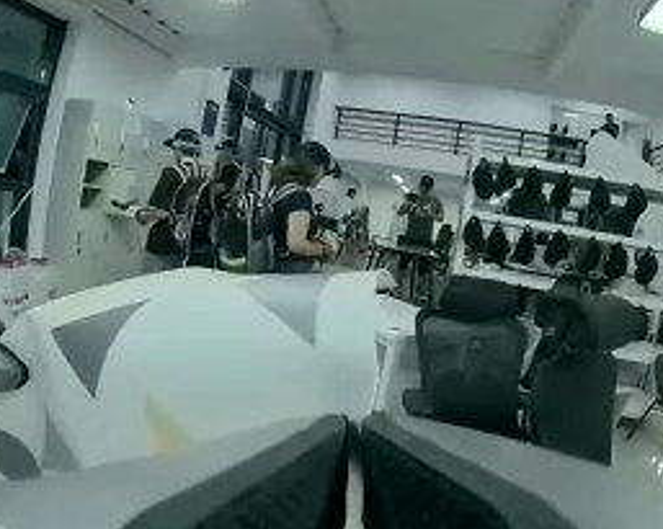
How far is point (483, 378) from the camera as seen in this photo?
1595 mm

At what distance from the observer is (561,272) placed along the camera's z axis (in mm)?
2508

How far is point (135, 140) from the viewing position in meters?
3.140

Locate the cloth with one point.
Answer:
(174,349)

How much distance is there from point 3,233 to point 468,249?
3.756m

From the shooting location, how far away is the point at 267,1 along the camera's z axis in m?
2.736

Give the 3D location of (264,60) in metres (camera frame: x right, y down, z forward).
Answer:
(-0.690, -2.017, 3.533)

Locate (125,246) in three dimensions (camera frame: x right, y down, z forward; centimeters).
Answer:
(-184.7, -13.3, 327.9)

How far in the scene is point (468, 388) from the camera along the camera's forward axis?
1.587 m

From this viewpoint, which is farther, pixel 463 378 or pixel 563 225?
pixel 563 225

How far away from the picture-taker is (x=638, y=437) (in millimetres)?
2336

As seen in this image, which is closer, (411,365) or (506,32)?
(411,365)

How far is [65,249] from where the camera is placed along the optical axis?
2.843 m

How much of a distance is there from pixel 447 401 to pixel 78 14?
3.911 meters

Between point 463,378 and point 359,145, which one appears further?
point 359,145

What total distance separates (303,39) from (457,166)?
2.996 meters

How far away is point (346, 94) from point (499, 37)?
3292mm

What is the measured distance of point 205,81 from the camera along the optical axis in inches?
172.45
